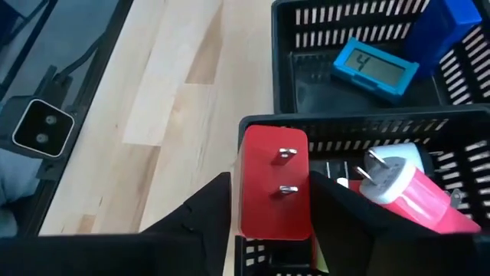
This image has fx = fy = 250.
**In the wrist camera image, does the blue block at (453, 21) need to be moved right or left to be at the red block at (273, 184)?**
left

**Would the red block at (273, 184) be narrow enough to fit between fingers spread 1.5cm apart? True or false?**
false

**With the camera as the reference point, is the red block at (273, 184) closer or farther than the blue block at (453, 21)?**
closer

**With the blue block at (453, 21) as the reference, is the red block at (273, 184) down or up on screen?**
down

